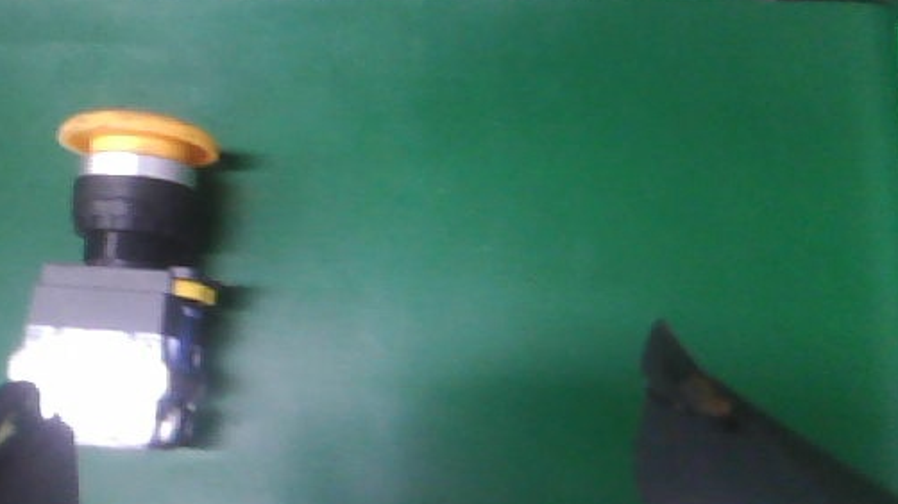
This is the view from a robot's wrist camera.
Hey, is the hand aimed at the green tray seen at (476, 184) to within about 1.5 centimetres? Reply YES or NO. NO.
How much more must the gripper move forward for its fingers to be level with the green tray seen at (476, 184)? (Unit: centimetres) 11.2
